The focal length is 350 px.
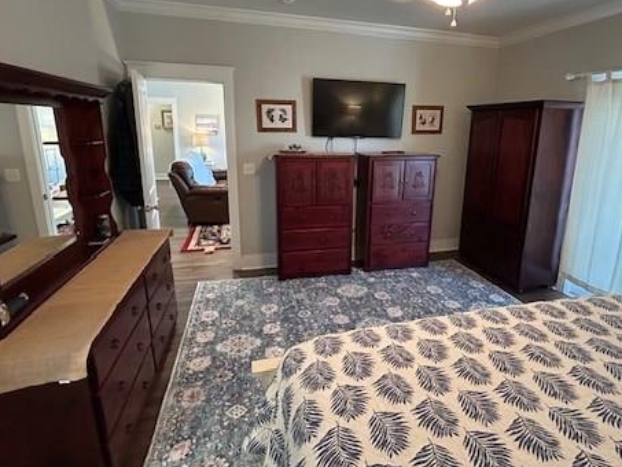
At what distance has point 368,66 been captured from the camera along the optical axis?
3577 millimetres

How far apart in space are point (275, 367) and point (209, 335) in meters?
1.26

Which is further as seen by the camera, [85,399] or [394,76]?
[394,76]

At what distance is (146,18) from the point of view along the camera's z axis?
315cm

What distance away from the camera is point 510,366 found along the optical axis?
4.39 feet

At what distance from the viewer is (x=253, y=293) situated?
136 inches

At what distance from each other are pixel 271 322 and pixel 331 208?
124cm

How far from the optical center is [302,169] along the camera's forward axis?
3.37m

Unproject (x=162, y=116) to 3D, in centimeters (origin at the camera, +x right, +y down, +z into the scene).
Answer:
(-349, -287, 865)

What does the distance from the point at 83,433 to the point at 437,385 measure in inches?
53.2

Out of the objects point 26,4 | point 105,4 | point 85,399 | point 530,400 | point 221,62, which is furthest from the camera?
point 221,62

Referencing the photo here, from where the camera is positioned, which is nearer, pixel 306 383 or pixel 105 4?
pixel 306 383

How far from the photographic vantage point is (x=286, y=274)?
366 centimetres

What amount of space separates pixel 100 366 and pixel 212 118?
8298 mm

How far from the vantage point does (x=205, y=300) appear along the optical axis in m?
3.35

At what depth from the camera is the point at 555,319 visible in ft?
5.36

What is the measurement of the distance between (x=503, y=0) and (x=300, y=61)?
190 centimetres

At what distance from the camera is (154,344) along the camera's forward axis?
233 centimetres

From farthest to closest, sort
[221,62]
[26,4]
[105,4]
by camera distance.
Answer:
1. [221,62]
2. [105,4]
3. [26,4]

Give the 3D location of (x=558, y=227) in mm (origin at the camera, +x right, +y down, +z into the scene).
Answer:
(2412, -64, 3152)

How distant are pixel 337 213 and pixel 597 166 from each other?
2.38 metres

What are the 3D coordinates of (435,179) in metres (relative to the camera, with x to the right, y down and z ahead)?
(1.44, -0.63, 3.80)

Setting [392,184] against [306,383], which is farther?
[392,184]
